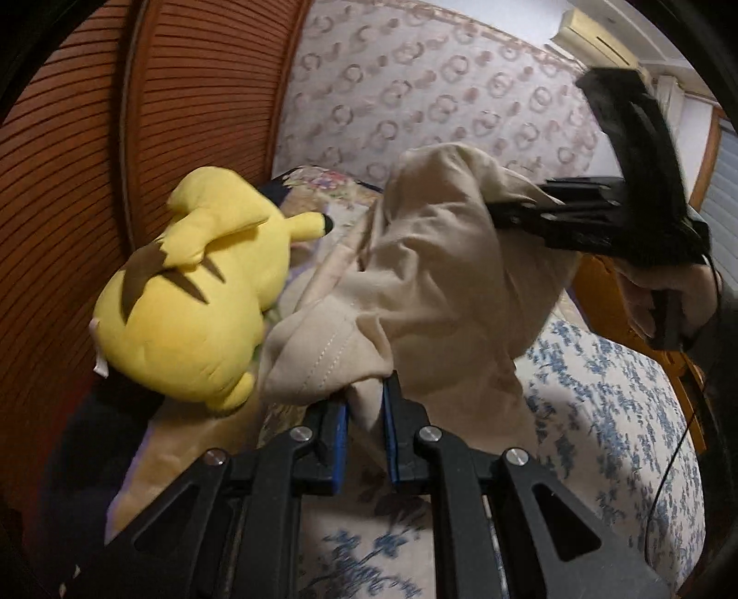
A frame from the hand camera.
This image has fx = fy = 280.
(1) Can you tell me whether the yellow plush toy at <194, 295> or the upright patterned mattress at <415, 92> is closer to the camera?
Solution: the yellow plush toy
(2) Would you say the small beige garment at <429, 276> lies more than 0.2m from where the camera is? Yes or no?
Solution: no
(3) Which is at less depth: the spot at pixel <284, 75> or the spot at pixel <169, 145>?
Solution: the spot at pixel <169, 145>
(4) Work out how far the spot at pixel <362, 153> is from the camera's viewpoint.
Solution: 1.765m
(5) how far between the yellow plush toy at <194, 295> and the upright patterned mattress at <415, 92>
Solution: 1.894m
